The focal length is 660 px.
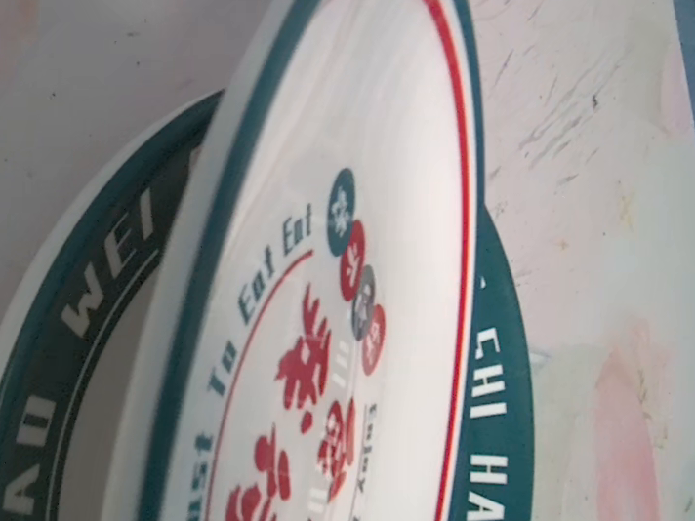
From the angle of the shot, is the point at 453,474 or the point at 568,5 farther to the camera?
the point at 568,5

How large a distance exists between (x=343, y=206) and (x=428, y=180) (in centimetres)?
4.6

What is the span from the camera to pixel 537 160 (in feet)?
1.096

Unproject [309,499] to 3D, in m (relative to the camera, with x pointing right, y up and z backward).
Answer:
(-0.009, -0.051, -0.154)

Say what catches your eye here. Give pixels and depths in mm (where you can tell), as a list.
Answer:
- tilted red-character plate (314, 420): 151 mm
- green-rimmed plate (20, 509)

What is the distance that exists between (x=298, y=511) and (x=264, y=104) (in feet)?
0.310

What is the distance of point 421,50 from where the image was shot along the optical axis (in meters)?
0.168

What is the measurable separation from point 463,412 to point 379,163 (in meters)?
0.103

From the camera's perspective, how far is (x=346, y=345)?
6.56 inches

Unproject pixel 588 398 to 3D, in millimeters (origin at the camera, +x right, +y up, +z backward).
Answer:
(107, -64, -375)

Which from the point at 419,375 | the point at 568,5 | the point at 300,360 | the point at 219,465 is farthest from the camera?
the point at 568,5

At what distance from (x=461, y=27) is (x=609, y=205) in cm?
23.2

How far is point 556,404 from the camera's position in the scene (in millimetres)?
347

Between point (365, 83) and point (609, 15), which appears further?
point (609, 15)

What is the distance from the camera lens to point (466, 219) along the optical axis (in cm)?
21.8

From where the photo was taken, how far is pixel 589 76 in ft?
1.232

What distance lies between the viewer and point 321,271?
0.145m

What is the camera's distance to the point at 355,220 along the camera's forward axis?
158 millimetres
